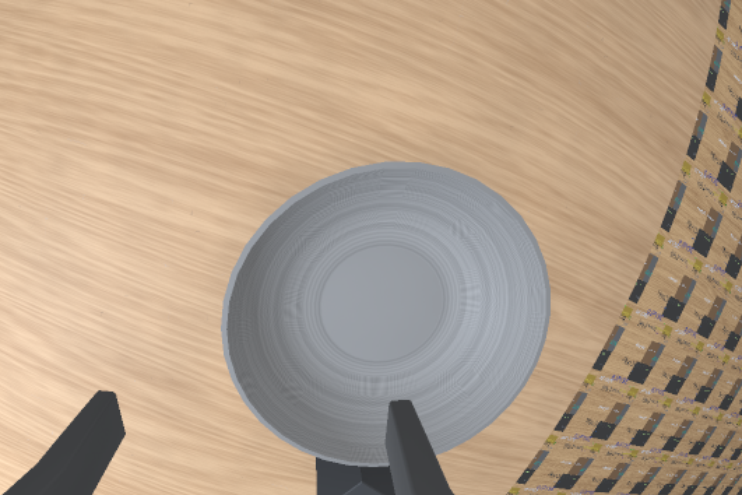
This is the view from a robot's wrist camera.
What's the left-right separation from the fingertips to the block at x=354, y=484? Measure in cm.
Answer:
Right by 3.9 centimeters
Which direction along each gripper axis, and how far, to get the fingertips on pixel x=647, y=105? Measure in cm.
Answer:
Right by 24.0 centimeters, up by 9.6 centimeters, forward by 16.9 centimeters
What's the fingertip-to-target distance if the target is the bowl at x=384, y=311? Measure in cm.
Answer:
17.7 centimeters
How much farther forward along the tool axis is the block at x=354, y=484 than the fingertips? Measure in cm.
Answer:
11.2 centimeters
